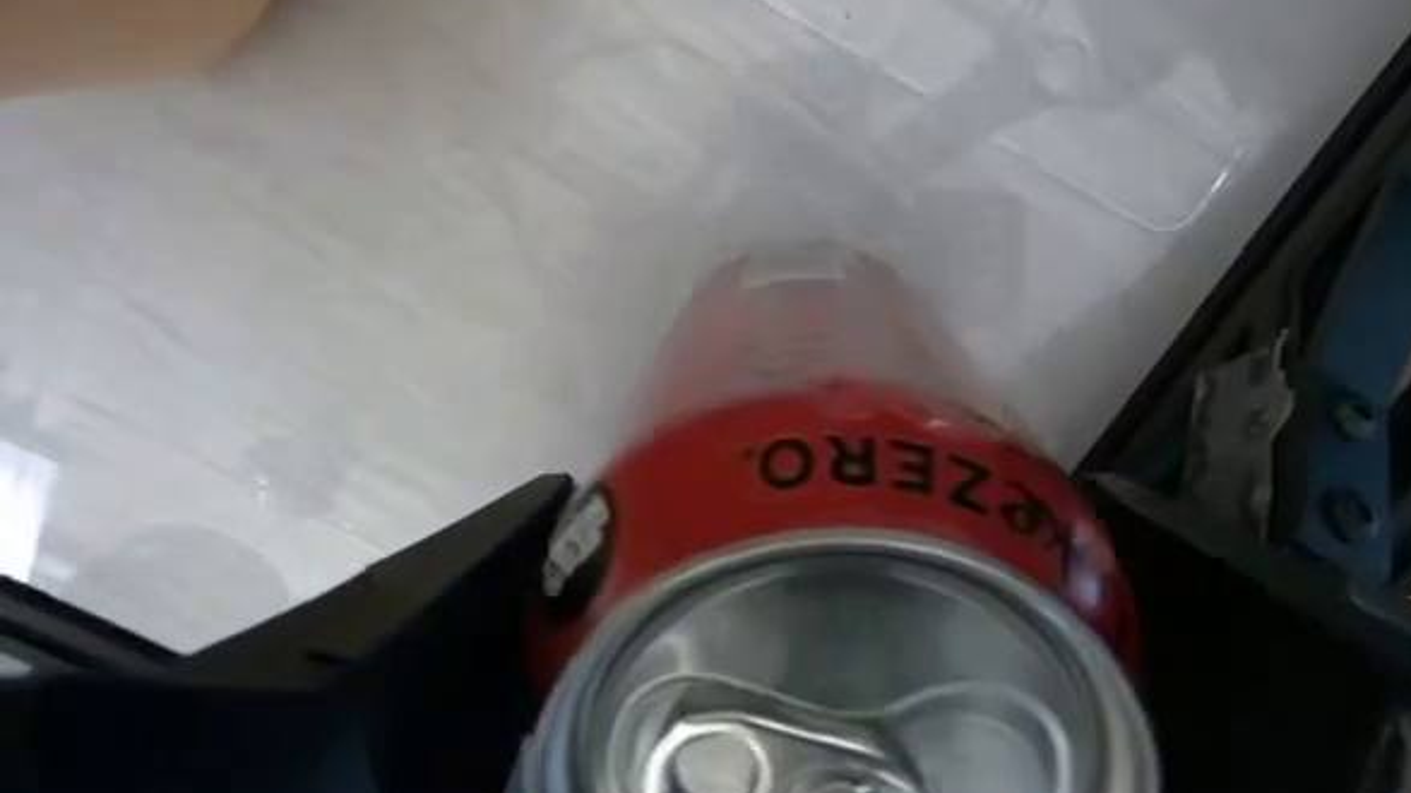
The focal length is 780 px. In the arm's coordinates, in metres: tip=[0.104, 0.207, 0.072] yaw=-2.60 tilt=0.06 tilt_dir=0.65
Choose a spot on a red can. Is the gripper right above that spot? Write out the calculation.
Red can: at (830, 592)
Spot straight below the gripper: (844, 511)
Offset right in the image ≈ -0.003 m
Offset up in the image ≈ 0.017 m (measured parallel to the ground, though from here the point appears below the landing spot)
Image right, in the arm's axes = (cos(yaw), sin(yaw)) = (cos(-2.60), sin(-2.60)) = (-0.857, -0.516)
Image up, in the arm's axes = (-sin(yaw), cos(yaw)) = (0.516, -0.857)
Move = offset right × image right + offset up × image up = -0.003 × (-0.857, -0.516) + 0.017 × (0.516, -0.857) = (0.011, -0.013) m
Target = tip + move = (0.104, 0.207) + (0.011, -0.013) = (0.115, 0.194) m
Length of the move = √(0.011² + (-0.013)²) = 0.017 m
Lined up (within 0.02 m)? 0.017 < 0.02, so yes
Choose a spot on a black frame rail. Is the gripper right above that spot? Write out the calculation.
Black frame rail: at (1316, 215)
Spot straight below the gripper: (844, 511)
Offset right in the image ≈ 0.098 m
Offset up in the image ≈ 0.031 m
Image right, in the arm's axes = (cos(yaw), sin(yaw)) = (cos(-2.60), sin(-2.60)) = (-0.857, -0.516)
Image up, in the arm's axes = (-sin(yaw), cos(yaw)) = (0.516, -0.857)
Move = offset right × image right + offset up × image up = 0.098 × (-0.857, -0.516) + 0.031 × (0.516, -0.857) = (-0.068, -0.077) m
Target = tip + move = (0.104, 0.207) + (-0.068, -0.077) = (0.036, 0.130) m
Length of the move = √((-0.068)² + (-0.077)²) = 0.103 m
Lined up (within 0.02 m)? 0.103 ≥ 0.02, so no
